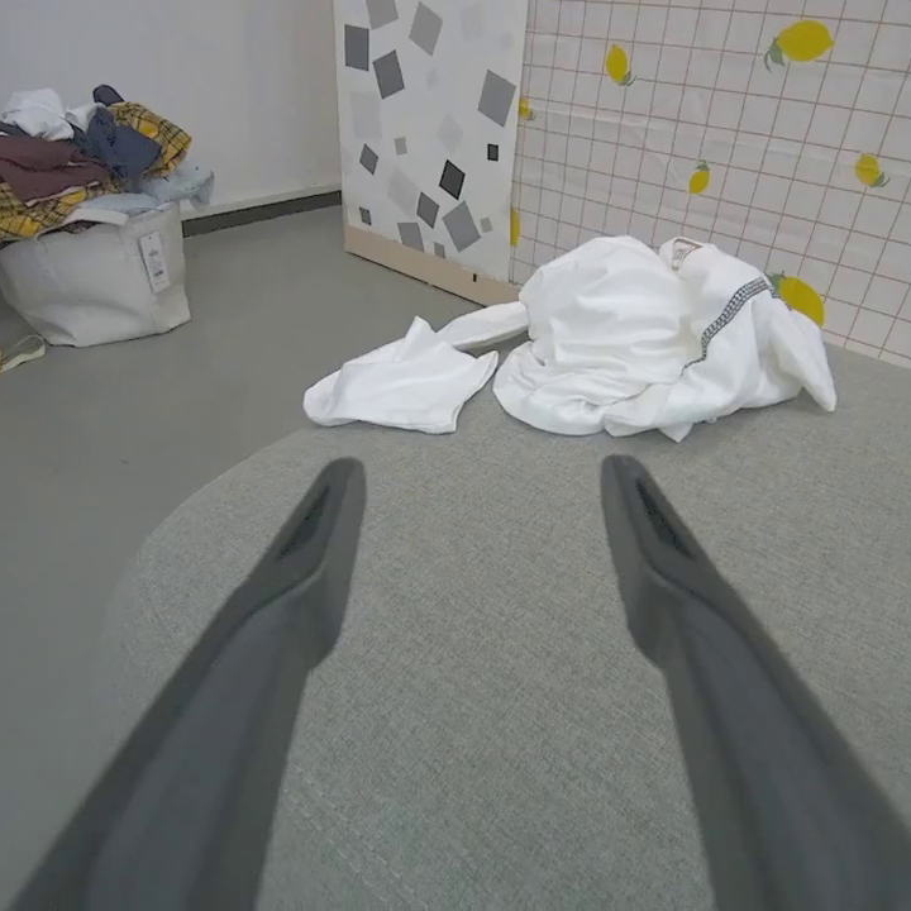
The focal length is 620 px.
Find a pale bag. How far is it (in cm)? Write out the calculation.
Position in the image: (89, 282)
Endpoints: (9, 303), (183, 265)
Size in the image = √((183 − 9)² + (303 − 265)²) = 178 px
Actual size ≈ 35.2 cm
Distance from the camera = focal length × actual size / size in the image = 620 × 35.2 / 178 = 122.6 cm
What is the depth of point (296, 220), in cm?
198.8
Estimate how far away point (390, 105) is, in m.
1.387
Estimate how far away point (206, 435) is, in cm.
107.6
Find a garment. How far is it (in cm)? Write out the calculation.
Position in the image: (27, 162)
Endpoints: (26, 202), (36, 139)
Size in the image = √((36 − 26)² + (202 − 139)²) = 64 px
Actual size ≈ 10.8 cm
Distance from the camera = focal length × actual size / size in the image = 620 × 10.8 / 64 = 104.6 cm
